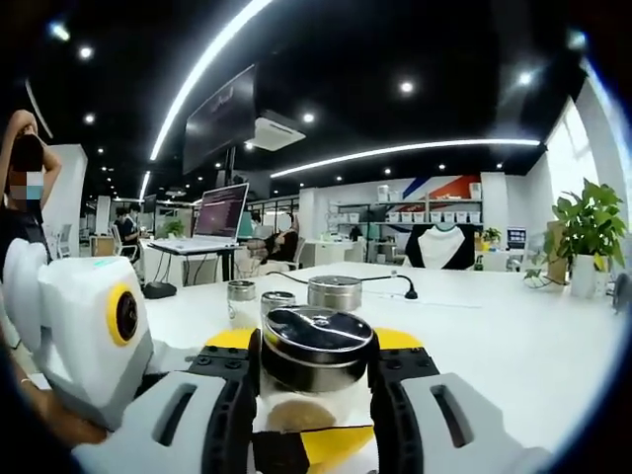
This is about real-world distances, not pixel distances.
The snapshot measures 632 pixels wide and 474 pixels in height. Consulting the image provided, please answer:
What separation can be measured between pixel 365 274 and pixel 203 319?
706mm

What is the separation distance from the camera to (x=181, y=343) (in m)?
0.240

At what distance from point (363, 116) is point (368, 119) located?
0.520 feet

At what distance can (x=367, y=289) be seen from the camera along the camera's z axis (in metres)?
0.617

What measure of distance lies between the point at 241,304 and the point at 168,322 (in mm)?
170

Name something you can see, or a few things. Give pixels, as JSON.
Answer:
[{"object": "white table", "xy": [513, 346]}, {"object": "black cable", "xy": [411, 293]}]

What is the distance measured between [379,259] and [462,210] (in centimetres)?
244.0

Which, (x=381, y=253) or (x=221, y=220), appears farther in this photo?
(x=381, y=253)

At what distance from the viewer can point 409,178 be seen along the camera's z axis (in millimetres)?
5166

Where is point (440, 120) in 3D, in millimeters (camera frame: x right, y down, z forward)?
(2225, -2037, 2742)

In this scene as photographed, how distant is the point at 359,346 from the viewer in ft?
0.271

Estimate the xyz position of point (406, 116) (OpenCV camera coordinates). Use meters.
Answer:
(1.565, -2.051, 2.854)

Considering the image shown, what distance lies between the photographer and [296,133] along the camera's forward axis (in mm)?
3064

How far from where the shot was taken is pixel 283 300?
24.3cm

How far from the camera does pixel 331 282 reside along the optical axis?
19.9 cm

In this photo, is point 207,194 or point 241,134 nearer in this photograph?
point 241,134

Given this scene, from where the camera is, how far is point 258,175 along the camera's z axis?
211.9 centimetres

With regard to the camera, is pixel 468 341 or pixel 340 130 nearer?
pixel 468 341
